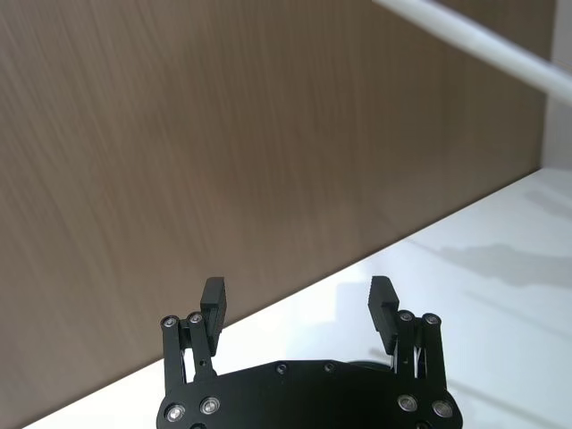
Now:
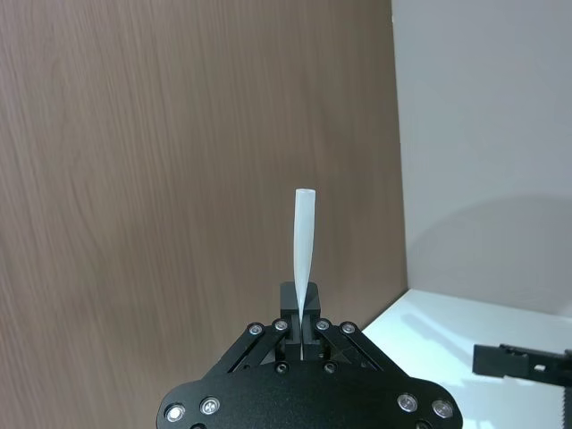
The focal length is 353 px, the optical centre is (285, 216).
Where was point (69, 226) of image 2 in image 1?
[133, 33]
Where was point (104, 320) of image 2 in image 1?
[177, 139]
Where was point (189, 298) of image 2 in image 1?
[263, 130]
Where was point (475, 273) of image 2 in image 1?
out of view
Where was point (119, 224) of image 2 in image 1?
[184, 37]
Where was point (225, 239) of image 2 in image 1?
[303, 69]
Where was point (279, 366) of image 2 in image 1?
on the gripper
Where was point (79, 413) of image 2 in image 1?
[164, 222]
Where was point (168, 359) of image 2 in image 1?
[244, 191]
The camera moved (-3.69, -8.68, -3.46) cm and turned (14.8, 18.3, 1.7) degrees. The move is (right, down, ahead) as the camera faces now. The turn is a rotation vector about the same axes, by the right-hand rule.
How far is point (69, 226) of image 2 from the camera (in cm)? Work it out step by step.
Match in image 1: (133, 33)
Lens distortion: small
Corrected for the turn = (133, 33) rotated by (-14.8, -18.3, -1.7) degrees = (-7, 119)
Disparity in y = 119 - 226 = -107 px
Pixels from centre = 119 - 216 = -97 px
Depth = (focal length * move down - pixels from centre * move ahead) / disparity = (353 * (-8.68) - (-97) * (-3.46)) / (-107) = (-3064.04 - 335.62) / (-107) = -3399.66 / (-107) = 31.8 cm
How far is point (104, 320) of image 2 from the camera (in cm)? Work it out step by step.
Match in image 1: (177, 139)
Lens distortion: small
Corrected for the turn = (177, 139) rotated by (-14.8, -18.3, -1.7) degrees = (38, 233)
Disparity in y = 233 - 320 = -87 px
Pixels from centre = 233 - 216 = 17 px
Depth = (focal length * move down - pixels from centre * move ahead) / disparity = (353 * (-8.68) - 17 * (-3.46)) / (-87) = (-3064.04 - (-58.82)) / (-87) = -3005.22 / (-87) = 34.5 cm
